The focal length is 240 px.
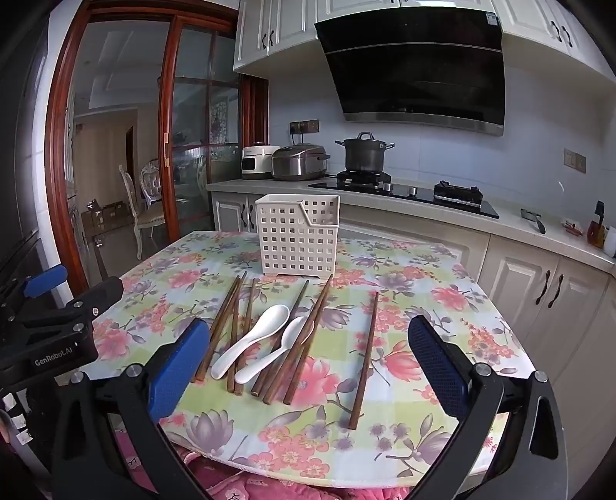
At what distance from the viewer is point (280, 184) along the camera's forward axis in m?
1.16

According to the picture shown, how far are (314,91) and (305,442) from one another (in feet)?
5.79

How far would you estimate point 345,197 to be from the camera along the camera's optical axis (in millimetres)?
864

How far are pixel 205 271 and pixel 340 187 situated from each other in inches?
28.46

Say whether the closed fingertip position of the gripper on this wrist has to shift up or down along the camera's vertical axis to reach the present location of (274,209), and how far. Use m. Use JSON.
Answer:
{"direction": "up", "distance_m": 0.116}

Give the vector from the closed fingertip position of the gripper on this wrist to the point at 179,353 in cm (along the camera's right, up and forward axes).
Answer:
(-5.2, -0.2, -5.2)

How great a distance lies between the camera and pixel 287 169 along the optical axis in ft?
4.12

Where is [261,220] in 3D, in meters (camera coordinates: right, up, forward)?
(-0.086, 0.061, 0.419)

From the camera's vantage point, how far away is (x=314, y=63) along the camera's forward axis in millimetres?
1187

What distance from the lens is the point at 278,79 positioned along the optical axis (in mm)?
1480

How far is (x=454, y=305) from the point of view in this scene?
0.36 m

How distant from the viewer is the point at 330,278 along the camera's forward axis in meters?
0.43

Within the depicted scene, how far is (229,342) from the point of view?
29.3 centimetres

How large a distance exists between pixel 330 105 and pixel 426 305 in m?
1.45

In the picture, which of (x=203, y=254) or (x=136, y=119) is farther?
(x=136, y=119)

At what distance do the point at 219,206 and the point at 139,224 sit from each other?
1522 millimetres

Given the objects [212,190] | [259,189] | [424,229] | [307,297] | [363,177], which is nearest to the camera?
[307,297]

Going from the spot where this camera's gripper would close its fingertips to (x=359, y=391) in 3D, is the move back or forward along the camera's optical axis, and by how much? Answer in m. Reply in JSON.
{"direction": "forward", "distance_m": 0.090}

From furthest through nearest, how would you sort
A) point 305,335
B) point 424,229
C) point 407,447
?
point 424,229 → point 305,335 → point 407,447

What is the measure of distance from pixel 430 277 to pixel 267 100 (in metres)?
1.82

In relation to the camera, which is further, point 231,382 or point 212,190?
point 212,190

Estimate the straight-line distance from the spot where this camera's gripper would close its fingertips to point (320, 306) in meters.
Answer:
0.24

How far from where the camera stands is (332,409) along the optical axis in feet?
0.67

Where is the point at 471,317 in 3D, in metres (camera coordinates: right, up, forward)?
(0.275, -0.108, 0.325)

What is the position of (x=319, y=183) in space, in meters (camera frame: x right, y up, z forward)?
(0.049, 0.341, 1.112)

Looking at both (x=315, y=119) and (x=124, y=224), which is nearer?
(x=315, y=119)

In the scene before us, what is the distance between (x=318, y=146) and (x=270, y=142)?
0.61m
